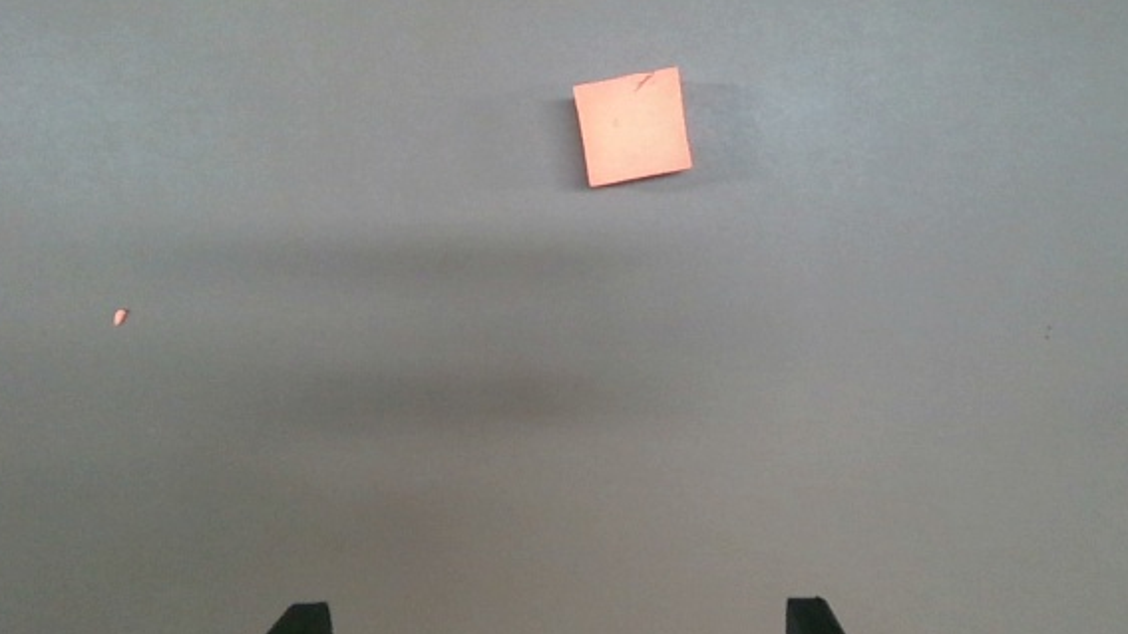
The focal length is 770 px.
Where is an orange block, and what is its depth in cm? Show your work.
Position in the image: (631, 114)
Edge pixels: (625, 75), (642, 177)
Span in the image = sqrt((642 - 625)**2 + (177 - 75)**2) = 103 px
Real span ~ 6.0 cm
Distance = focal length * real span / span in the image = 770 * 6.0 / 103 = 44.9 cm
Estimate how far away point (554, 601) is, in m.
0.579
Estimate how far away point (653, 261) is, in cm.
52.5
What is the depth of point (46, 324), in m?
0.547
